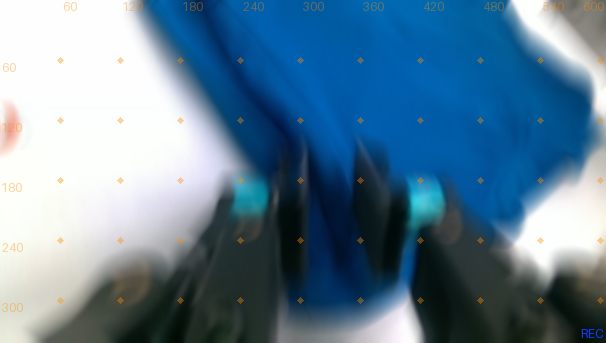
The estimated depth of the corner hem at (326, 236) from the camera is 0.099 m.
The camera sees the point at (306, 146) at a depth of 0.104 m.
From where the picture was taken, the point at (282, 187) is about 0.082 m away.
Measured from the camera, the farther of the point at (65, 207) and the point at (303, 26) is the point at (303, 26).
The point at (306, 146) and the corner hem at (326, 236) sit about 0.030 m from each other.
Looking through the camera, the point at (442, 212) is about 0.076 m away.
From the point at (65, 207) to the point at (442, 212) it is 0.098 m.
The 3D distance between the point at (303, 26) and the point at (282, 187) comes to 0.108 m.
